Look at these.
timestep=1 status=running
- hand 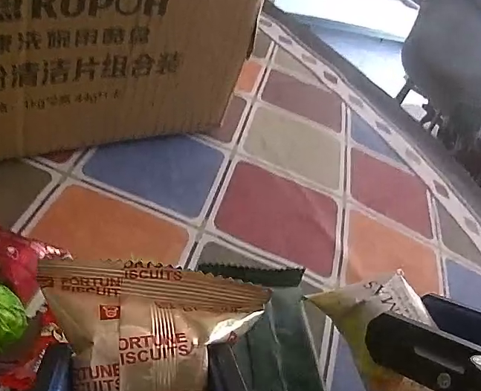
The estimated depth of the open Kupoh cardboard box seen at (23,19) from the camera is 16.8 cm.
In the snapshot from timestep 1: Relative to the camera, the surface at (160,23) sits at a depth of 20.9 cm.
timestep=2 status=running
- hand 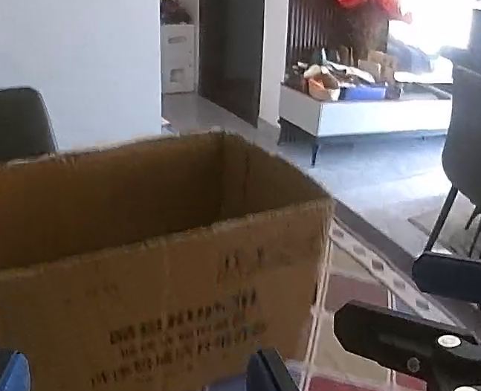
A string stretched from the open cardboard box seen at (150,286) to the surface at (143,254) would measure 2.4 cm.
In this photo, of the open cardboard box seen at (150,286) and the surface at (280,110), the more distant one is the surface at (280,110).
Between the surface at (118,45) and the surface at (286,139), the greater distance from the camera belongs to the surface at (286,139).
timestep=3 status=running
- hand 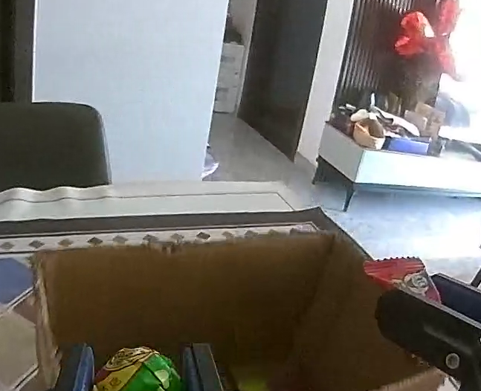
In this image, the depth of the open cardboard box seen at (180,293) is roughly 31.6 cm.
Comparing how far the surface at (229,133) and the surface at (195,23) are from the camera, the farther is the surface at (229,133).
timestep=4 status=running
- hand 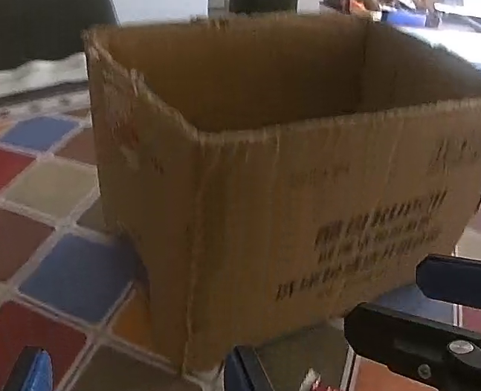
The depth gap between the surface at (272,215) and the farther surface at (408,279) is 12.4 cm.
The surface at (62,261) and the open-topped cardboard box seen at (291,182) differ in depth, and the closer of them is the open-topped cardboard box seen at (291,182).
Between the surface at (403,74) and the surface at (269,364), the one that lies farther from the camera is the surface at (403,74).
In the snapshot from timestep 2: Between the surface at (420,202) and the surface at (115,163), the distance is 232.1 cm.
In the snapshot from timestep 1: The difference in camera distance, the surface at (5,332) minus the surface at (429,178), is -21.6 cm.
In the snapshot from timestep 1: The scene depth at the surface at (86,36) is 19.2 cm.
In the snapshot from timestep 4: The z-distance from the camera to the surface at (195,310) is 20.5 cm.
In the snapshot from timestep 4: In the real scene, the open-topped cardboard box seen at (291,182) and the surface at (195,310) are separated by 7.4 cm, point to point.
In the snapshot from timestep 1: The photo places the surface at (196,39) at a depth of 22.8 cm.
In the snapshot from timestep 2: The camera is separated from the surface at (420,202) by 240.5 cm.
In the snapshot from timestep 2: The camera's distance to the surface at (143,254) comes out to 23.8 cm.
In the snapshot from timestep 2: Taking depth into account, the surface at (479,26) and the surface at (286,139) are 208.5 cm apart.
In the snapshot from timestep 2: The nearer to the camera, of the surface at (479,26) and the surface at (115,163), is the surface at (115,163).
